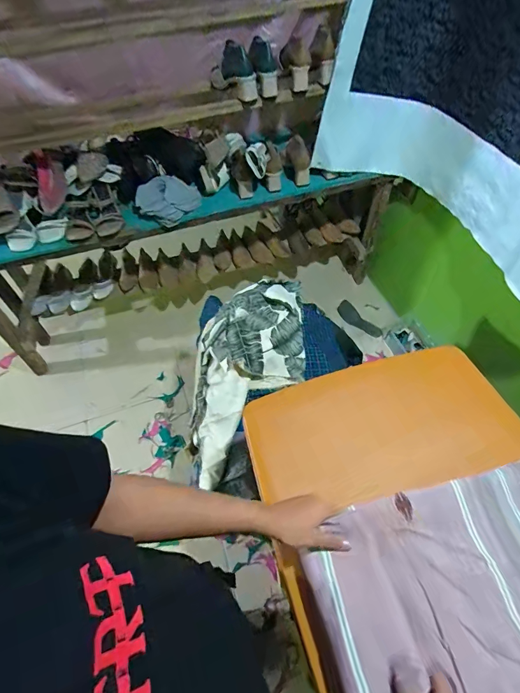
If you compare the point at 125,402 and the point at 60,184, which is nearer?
the point at 60,184

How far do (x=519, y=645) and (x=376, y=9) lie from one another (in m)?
1.340

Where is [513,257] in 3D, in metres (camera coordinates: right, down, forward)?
(0.661, -0.232, 0.933)

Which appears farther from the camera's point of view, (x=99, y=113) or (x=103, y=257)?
(x=103, y=257)

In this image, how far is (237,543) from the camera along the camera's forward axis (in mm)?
1178

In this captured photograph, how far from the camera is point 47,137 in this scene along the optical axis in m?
0.952

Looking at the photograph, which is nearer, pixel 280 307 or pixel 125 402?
pixel 280 307

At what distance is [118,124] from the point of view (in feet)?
3.390

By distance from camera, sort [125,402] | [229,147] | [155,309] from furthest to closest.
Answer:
1. [155,309]
2. [125,402]
3. [229,147]

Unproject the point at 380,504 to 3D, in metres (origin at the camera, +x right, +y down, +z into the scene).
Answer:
(0.189, 0.247, 0.558)

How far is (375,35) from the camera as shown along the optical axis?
3.224ft

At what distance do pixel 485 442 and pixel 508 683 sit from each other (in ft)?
0.974

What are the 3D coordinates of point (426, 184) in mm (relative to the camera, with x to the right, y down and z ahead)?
(551, -539, 1186)

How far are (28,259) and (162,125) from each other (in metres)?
0.559

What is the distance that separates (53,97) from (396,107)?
96.7cm

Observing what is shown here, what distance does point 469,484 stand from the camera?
572 millimetres

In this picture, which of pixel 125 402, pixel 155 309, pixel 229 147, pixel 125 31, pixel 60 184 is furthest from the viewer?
pixel 155 309

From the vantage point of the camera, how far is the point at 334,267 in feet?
6.134

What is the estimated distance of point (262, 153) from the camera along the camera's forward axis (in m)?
1.080

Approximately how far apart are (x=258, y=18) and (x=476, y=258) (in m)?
1.017

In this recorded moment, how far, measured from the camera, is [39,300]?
1290 millimetres

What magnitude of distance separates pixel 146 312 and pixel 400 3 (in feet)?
4.617

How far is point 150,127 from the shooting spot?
1.050 m
